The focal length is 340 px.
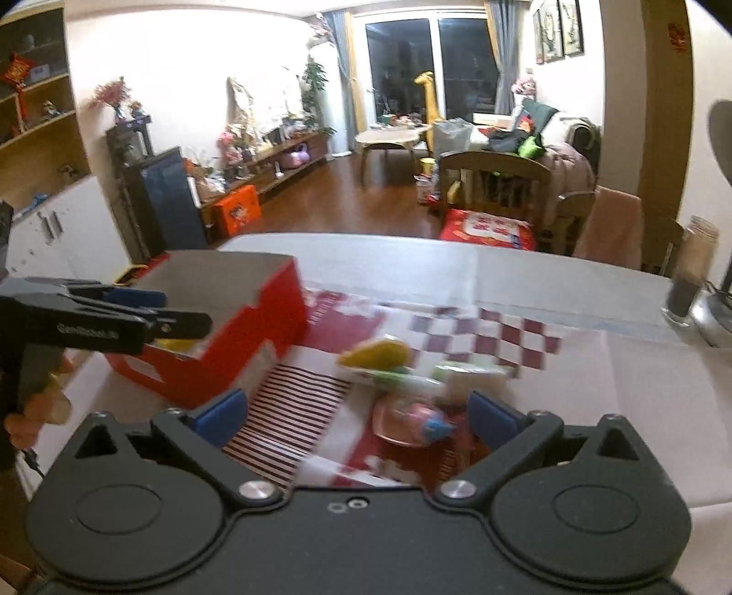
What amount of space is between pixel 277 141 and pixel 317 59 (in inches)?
61.99

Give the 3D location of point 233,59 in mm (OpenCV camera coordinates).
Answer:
(-1290, -2609, 2604)

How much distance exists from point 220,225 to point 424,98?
3.327m

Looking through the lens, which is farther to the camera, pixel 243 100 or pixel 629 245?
pixel 243 100

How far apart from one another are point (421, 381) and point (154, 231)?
7.835 feet

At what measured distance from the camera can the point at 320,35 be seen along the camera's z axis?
352.8 cm

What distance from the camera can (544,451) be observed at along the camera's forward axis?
70mm

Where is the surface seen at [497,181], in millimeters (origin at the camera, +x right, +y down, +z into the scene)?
(738, -705, 1625)

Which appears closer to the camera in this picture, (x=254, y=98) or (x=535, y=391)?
(x=535, y=391)

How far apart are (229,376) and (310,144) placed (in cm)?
418.3

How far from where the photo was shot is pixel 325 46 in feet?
11.903

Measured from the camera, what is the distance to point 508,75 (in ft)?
10.965

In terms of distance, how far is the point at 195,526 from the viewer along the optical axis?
0.142 ft

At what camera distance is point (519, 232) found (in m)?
1.078

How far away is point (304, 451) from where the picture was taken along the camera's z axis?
32.7 cm

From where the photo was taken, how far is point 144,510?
44mm

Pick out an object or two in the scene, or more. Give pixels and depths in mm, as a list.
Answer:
- tube (403, 380): 339 mm

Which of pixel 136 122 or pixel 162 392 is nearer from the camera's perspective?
pixel 162 392
